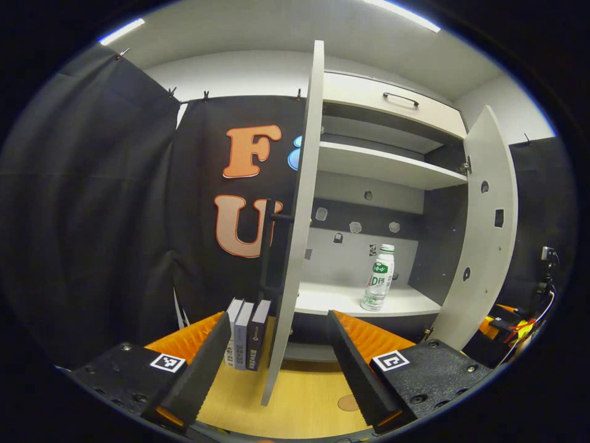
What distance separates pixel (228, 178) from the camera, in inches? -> About 34.9 inches.
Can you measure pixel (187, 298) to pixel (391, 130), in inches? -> About 49.1 inches.
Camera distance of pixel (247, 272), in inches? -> About 35.4 inches.
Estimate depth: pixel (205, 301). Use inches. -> About 35.8 inches.
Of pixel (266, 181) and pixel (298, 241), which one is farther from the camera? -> Pixel (266, 181).
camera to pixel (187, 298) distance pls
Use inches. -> About 33.6 inches.
